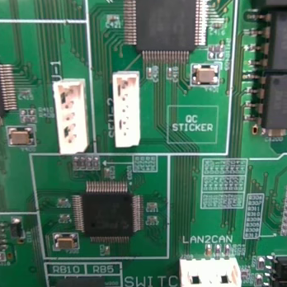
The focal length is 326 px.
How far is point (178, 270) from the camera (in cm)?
7.0
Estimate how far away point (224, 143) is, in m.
0.061
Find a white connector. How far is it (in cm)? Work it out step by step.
Pixel: (211, 276)
Edge pixels: (179, 275), (240, 275)
Size in pixels = 240 - 179 = 61 px
Actual size ≈ 1.2 cm
Distance = focal length · actual size / size in pixels = 326 · 1.2 / 61 = 6.4 cm
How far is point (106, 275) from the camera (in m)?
0.070
